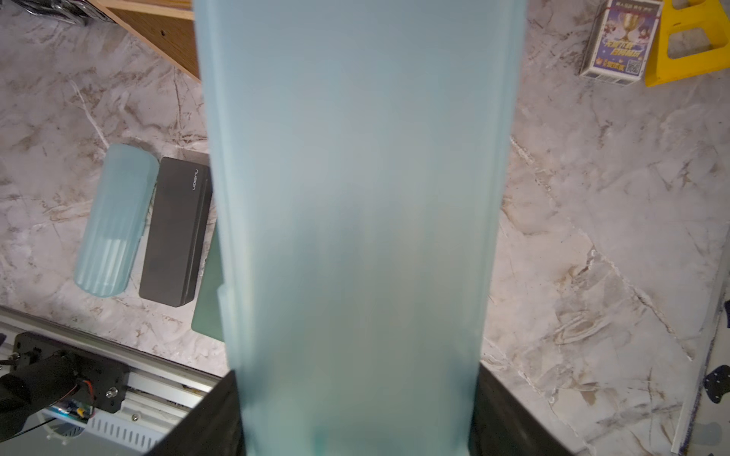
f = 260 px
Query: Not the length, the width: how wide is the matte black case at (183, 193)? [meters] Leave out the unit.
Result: 0.081
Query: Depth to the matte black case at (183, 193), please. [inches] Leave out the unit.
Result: 14.6
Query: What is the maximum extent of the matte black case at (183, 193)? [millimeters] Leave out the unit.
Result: 196
